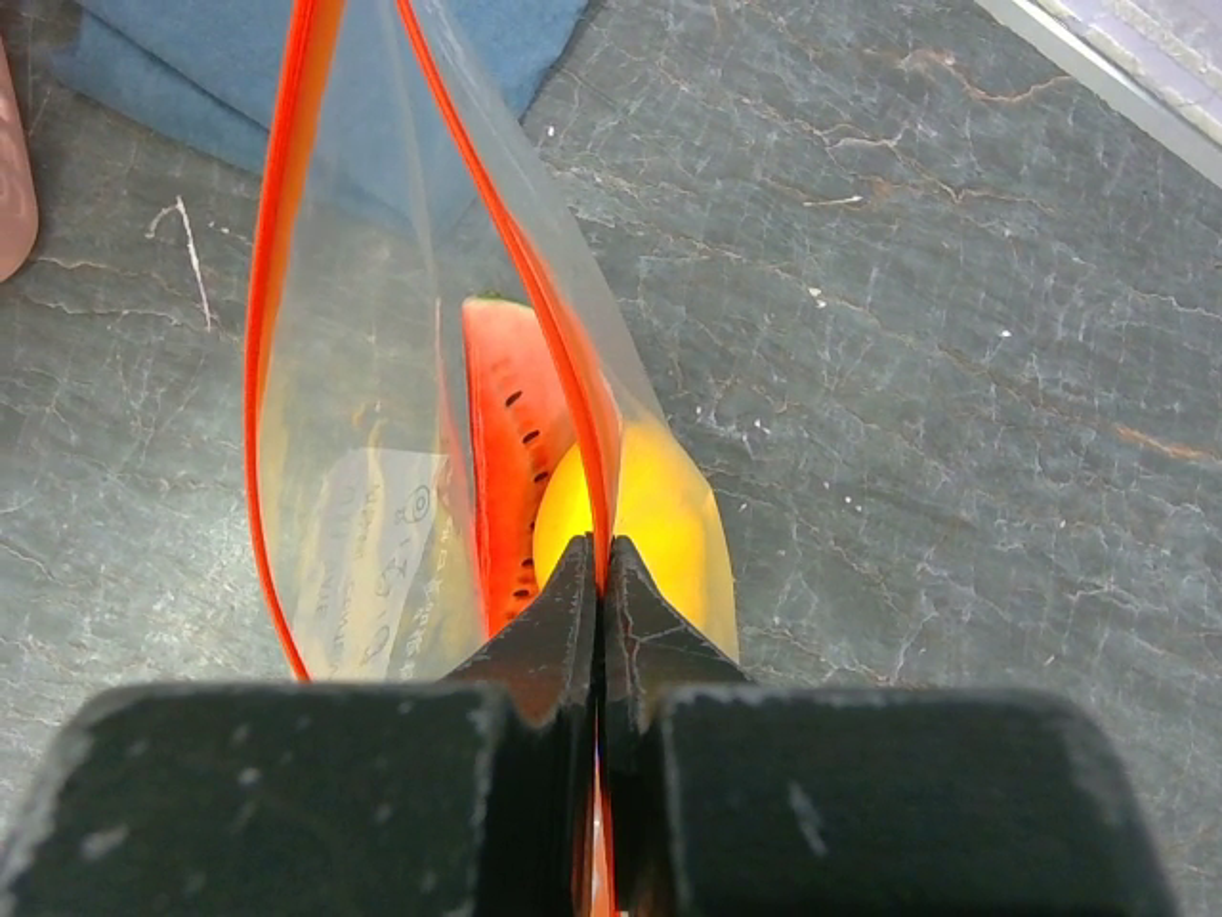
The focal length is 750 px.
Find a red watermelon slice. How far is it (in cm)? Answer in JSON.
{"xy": [524, 434], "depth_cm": 27.2}
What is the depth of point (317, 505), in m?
0.343
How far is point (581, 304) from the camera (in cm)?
37.0
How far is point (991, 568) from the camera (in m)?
0.387
